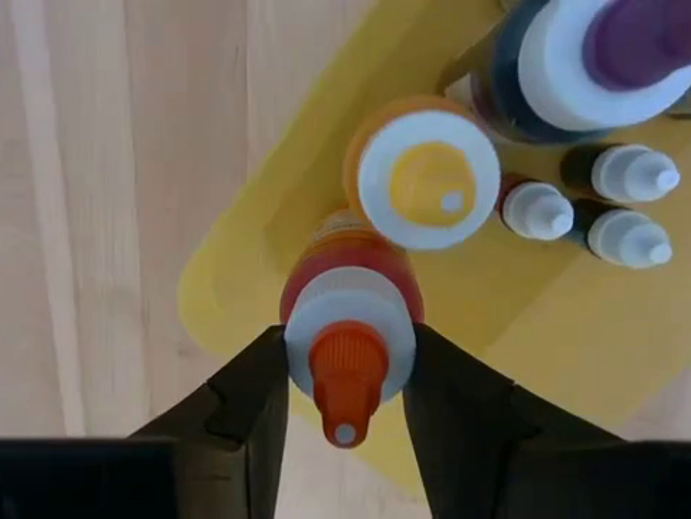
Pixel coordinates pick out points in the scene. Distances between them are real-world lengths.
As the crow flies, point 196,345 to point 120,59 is 125 millimetres.
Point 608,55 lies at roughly 83 millimetres from the camera.
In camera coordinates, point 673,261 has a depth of 193 millimetres.
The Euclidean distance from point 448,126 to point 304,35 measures 109 millimetres.
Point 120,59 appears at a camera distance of 178 millimetres.
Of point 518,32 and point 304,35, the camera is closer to point 518,32.
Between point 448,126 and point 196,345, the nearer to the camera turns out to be point 448,126.
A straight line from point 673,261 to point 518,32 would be 142 millimetres long.
